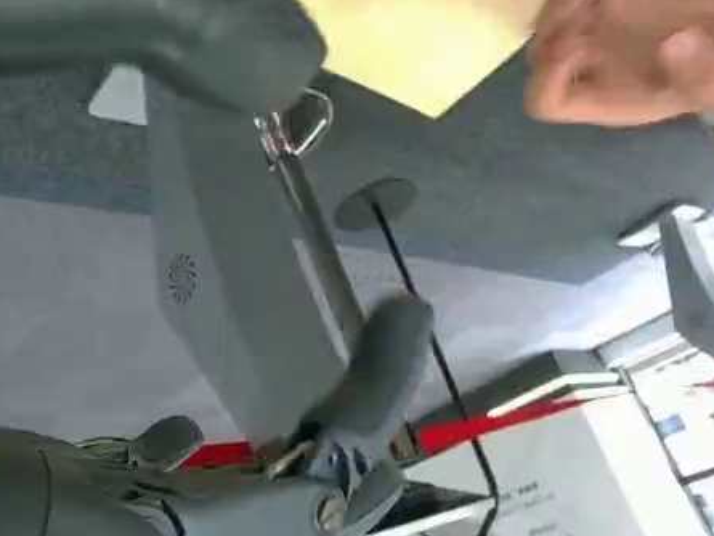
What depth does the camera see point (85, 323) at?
approx. 7.6 feet
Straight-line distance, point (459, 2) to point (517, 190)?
approx. 7.2 feet
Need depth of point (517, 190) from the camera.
approx. 8.7 feet
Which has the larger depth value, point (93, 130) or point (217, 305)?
point (93, 130)
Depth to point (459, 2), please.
approx. 1.7 feet
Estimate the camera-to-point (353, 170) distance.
approx. 7.0 feet
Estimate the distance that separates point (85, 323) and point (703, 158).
approx. 8.1 feet
